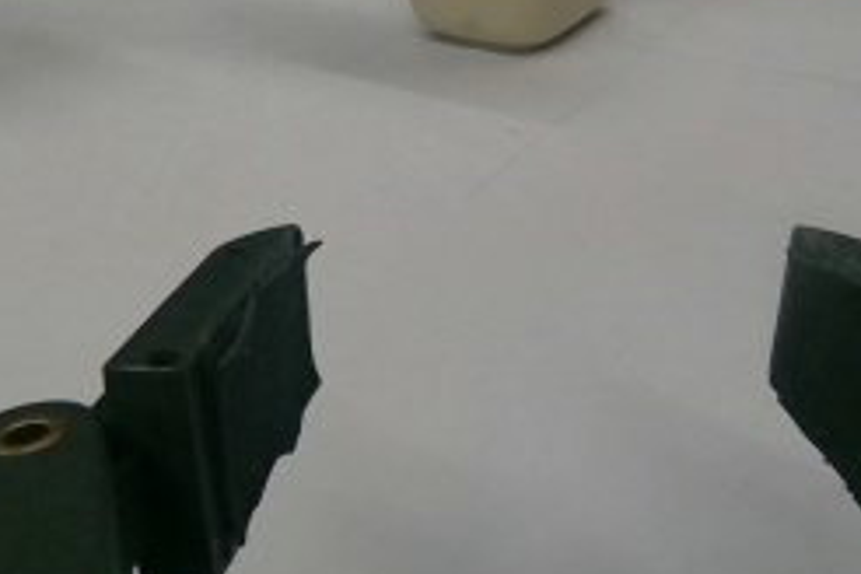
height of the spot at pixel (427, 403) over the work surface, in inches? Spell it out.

Zero inches

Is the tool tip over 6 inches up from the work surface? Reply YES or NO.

NO

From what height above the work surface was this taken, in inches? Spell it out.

Five inches

